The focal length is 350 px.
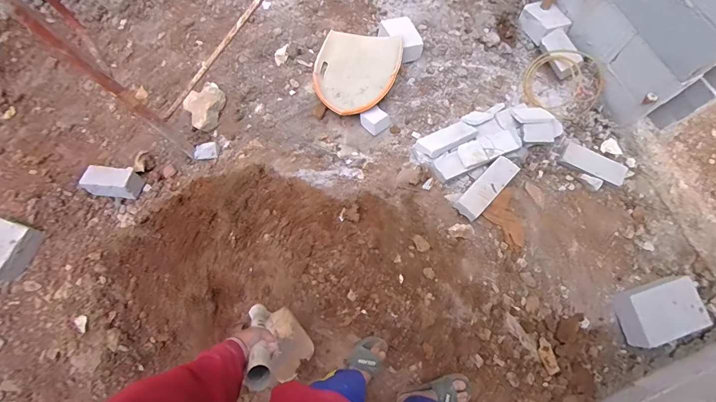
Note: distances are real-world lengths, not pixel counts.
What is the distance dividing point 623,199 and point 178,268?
2038mm

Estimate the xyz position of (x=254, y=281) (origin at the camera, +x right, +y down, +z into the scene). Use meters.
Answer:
(-0.414, 0.320, 1.403)

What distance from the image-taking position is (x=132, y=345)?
1.331m

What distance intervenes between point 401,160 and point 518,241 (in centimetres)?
60.9

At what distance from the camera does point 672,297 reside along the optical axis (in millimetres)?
1385

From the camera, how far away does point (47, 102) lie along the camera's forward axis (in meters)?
1.754

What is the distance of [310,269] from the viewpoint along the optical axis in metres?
1.413

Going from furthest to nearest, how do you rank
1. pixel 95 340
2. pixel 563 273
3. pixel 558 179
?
pixel 558 179
pixel 563 273
pixel 95 340

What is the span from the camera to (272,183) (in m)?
1.511

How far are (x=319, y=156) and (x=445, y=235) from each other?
677 mm

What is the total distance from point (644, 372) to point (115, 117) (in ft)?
8.618

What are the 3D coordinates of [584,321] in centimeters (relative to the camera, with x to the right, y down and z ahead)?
(96.5, 51.3, 149.4)

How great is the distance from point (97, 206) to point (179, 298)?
0.571 metres

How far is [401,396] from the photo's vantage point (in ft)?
4.170

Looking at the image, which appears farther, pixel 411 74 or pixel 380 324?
pixel 411 74

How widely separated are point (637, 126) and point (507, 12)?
86.8 centimetres

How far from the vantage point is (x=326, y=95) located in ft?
5.612

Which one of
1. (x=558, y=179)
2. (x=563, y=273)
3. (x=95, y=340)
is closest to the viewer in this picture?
(x=95, y=340)

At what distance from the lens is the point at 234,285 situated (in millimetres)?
1411

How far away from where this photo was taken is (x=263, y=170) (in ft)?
4.965

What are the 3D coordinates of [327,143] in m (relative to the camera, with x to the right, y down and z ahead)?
(-0.145, -0.276, 1.684)

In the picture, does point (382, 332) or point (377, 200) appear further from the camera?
point (377, 200)

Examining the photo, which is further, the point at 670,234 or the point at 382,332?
the point at 670,234
